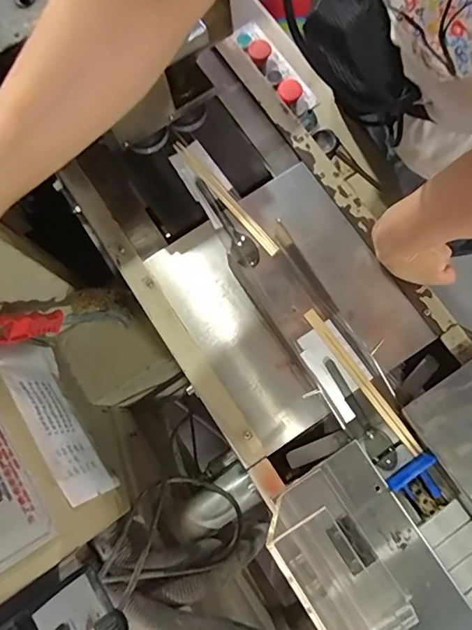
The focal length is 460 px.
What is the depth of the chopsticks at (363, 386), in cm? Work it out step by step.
Edge pixels: (308, 311), (419, 453)
Real size ≈ 20.2 cm
Apparent size = √((419 - 308)² + (453 - 311)²) = 180 px
Distance = focal length × real size / apparent size = 460 × 20.2 / 180 = 51.6 cm
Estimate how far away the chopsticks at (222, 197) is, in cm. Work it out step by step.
Edge pixels: (176, 142), (276, 254)
Real size ≈ 18.5 cm
Apparent size = √((276 - 176)² + (254 - 142)²) = 150 px
Distance = focal length × real size / apparent size = 460 × 18.5 / 150 = 56.7 cm
